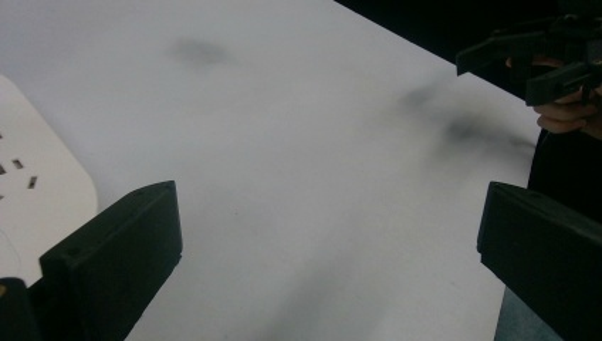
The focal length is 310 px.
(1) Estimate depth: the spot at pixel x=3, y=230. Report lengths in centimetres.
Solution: 12.4 cm
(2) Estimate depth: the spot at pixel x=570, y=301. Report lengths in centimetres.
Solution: 6.4 cm
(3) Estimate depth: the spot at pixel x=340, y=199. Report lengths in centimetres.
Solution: 23.5 cm
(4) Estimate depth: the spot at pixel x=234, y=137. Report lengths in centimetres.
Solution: 25.0 cm
